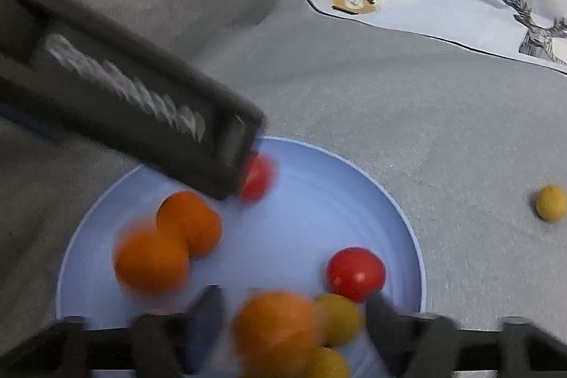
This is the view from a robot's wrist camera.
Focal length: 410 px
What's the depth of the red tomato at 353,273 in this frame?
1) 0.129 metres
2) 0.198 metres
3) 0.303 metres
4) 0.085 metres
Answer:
2
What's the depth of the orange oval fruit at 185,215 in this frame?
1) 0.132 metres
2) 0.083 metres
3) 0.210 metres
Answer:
3
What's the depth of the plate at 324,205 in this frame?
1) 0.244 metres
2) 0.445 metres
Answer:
1
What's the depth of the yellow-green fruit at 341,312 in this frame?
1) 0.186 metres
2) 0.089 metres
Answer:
1
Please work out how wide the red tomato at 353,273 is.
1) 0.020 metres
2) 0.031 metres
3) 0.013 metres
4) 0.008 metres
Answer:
2
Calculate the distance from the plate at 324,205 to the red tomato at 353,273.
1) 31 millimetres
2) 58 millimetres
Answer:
2
